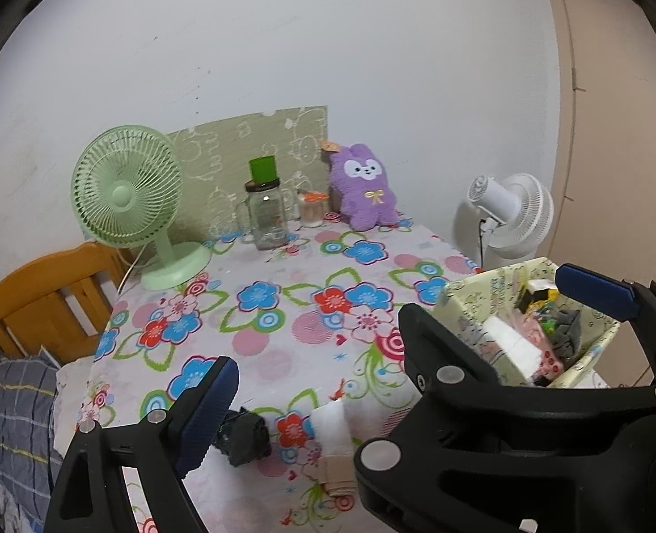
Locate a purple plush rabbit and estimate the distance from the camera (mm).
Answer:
(365, 192), 592 mm

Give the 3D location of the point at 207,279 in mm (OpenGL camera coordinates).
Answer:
(-232, -23, -494)

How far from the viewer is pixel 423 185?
78.0cm

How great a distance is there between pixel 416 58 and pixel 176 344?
860 mm

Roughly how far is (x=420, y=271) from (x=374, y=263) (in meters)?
0.09

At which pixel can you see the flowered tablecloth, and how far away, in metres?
(289, 330), 0.366 metres

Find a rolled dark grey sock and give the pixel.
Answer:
(243, 437)

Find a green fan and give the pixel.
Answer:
(128, 196)

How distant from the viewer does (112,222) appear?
1.143 ft

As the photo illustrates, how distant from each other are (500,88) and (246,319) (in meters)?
1.05

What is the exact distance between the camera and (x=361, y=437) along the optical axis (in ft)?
0.75

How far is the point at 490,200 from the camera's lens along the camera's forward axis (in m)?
0.67

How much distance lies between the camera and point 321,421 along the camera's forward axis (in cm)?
23.3

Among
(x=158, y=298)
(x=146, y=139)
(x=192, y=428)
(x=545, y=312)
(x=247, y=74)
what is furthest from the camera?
(x=247, y=74)

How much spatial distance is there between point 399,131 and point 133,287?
76.8 centimetres

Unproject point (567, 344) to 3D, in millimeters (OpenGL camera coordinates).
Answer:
(253, -77, -199)

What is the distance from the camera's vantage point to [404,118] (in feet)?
2.16

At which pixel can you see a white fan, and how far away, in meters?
(513, 214), 0.685 meters

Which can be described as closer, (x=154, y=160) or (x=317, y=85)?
(x=154, y=160)

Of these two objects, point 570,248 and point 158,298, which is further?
point 570,248

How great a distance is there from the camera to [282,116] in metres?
0.57

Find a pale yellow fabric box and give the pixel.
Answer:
(468, 299)

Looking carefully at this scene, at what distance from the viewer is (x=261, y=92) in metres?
0.53
